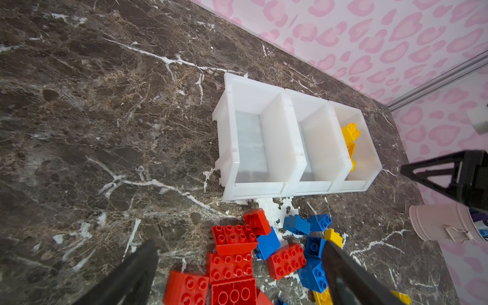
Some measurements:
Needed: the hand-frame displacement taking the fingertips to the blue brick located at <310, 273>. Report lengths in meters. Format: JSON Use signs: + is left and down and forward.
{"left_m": -0.115, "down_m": 0.197, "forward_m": 0.098}
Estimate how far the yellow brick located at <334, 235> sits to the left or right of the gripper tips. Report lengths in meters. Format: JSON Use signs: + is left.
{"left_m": -0.190}
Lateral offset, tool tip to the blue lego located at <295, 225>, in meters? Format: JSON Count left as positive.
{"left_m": -0.096}
